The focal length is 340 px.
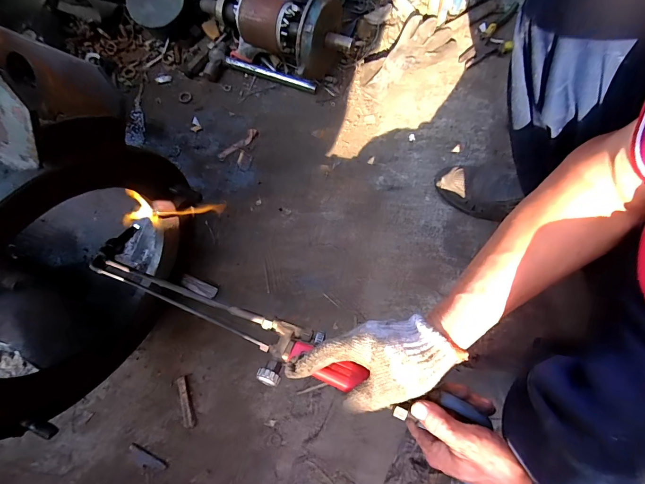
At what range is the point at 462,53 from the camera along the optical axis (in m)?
0.768

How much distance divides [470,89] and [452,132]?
4.72 inches

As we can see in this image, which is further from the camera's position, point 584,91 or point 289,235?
point 289,235

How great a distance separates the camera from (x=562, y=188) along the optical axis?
0.326 m

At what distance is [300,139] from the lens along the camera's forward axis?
75.2 cm

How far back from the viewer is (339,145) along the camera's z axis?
29.30 inches

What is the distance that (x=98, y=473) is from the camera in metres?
0.585

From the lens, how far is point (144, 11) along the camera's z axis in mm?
752

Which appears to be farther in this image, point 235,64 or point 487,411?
point 235,64

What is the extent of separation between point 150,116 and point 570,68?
773 millimetres

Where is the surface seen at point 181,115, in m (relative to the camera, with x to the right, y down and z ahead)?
(-0.318, -0.284, 0.770)

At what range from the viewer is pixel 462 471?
1.068 ft

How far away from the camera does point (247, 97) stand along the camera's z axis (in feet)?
2.562

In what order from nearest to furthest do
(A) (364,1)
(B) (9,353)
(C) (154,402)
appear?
(B) (9,353) < (C) (154,402) < (A) (364,1)

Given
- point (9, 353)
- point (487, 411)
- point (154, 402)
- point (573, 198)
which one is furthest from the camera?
point (154, 402)

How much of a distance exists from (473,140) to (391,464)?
2.048 feet

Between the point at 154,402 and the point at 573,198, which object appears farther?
the point at 154,402

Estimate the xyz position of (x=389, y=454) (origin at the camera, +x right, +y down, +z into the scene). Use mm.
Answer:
(111, 354, 570)

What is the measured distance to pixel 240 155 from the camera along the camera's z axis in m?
0.738

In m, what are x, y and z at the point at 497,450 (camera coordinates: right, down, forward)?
(0.164, 0.195, 0.320)

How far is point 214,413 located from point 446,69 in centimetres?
83.9

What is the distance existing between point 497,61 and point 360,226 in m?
0.481

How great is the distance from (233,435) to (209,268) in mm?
305
